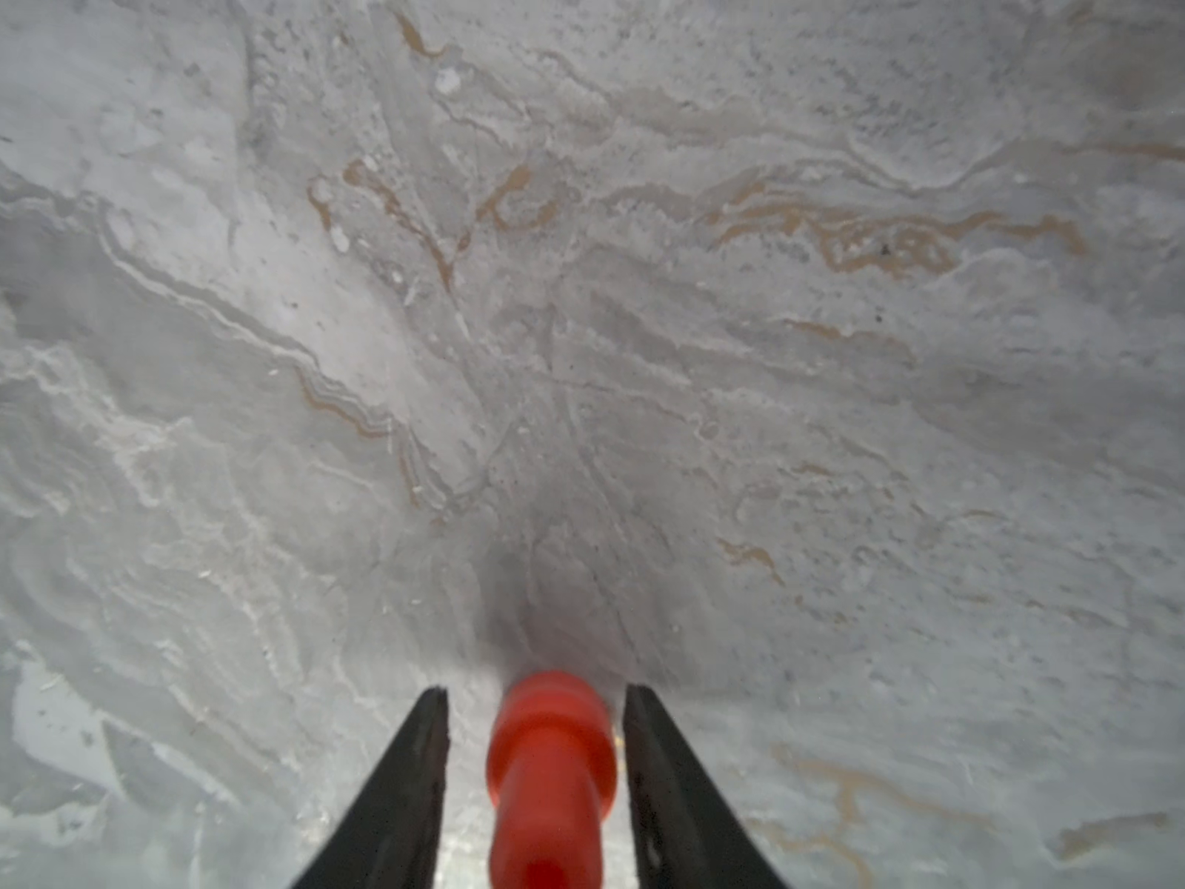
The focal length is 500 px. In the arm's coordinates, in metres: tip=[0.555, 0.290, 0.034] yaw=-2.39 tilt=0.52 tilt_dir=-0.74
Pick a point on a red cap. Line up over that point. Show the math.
Red cap: at (549, 751)
Spot straight below the gripper: (544, 719)
Offset right in the picture: about 0.001 m
Offset up in the picture: about -0.001 m
Picture right, in the arm's axes = (cos(yaw), sin(yaw)) = (cos(-2.39), sin(-2.39)) = (-0.731, -0.683)
Picture up, in the arm's axes = (-sin(yaw), cos(yaw)) = (0.683, -0.731)
Move = offset right * picture right + offset up * picture up = 0.001 * (-0.731, -0.683) + (-0.001) * (0.683, -0.731) = (-0.001, 0.000) m
Goal = tip + move = (0.555, 0.290) + (-0.001, 0.000) = (0.554, 0.290) m
Length of the move = sqrt((-0.001)^2 + 0.000^2) = 0.001 m
Lined up before moving (within 0.02 m)? 0.001 < 0.02, so yes
